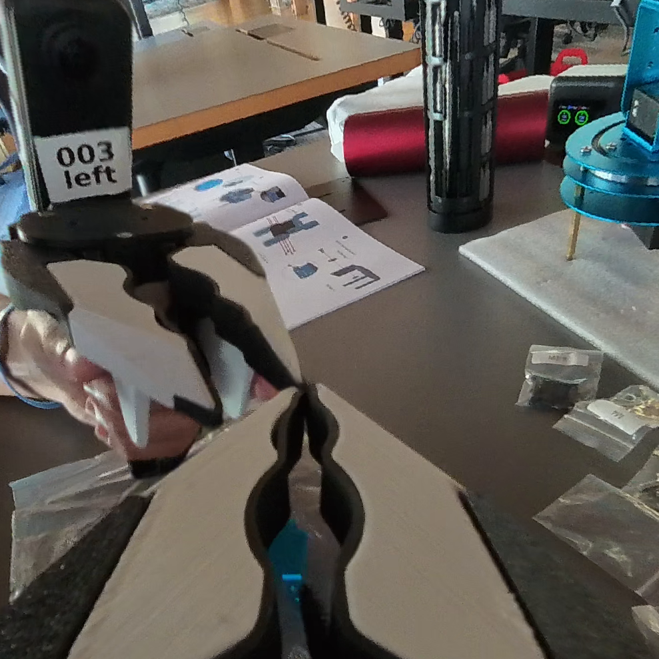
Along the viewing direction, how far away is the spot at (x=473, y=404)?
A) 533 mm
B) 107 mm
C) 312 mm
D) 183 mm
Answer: C
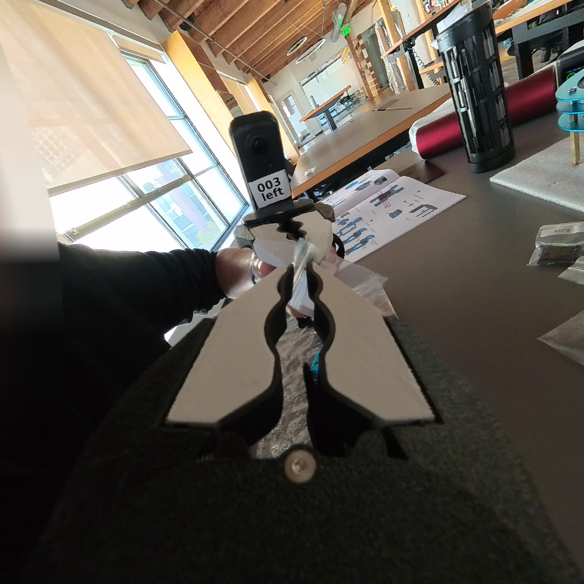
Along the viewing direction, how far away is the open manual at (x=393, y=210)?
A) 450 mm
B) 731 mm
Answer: A
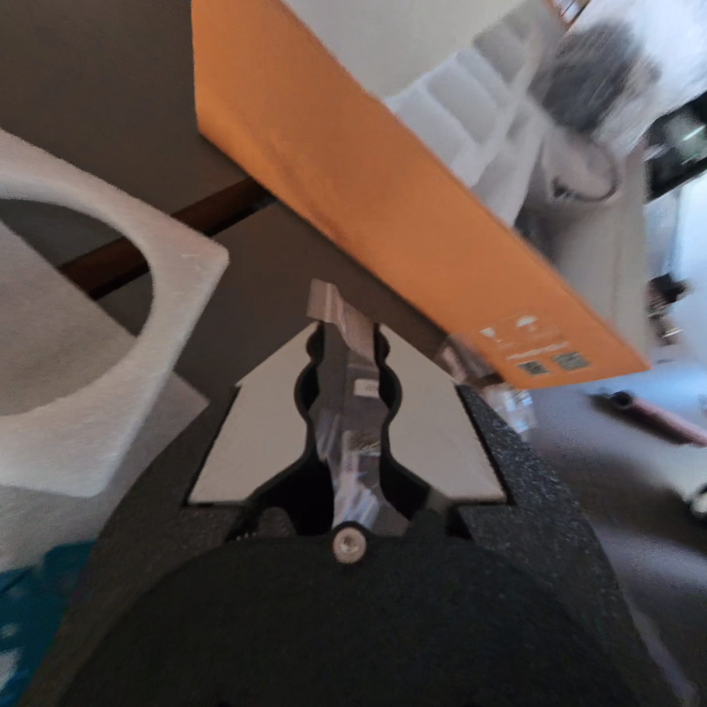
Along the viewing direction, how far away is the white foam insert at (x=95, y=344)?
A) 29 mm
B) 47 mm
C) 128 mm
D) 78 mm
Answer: C
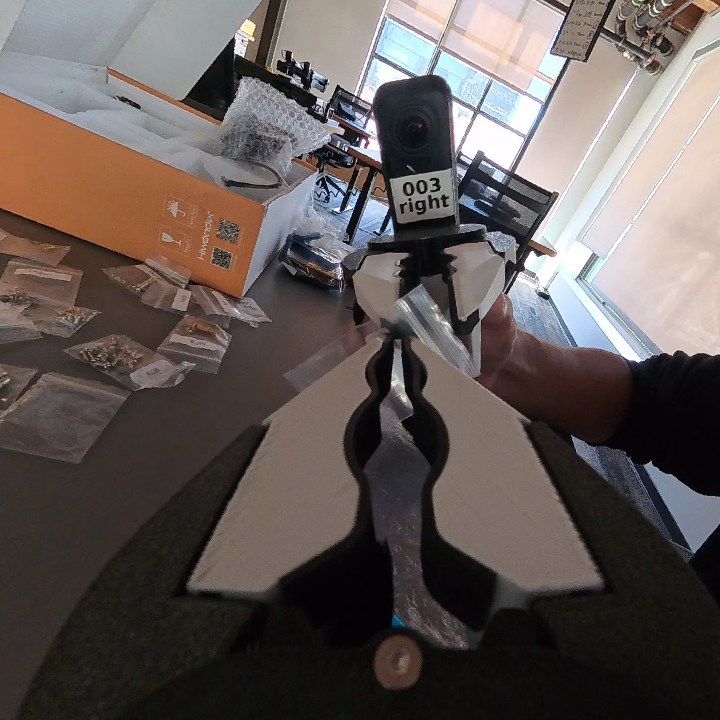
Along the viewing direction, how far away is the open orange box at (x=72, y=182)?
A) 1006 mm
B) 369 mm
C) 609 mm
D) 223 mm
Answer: B
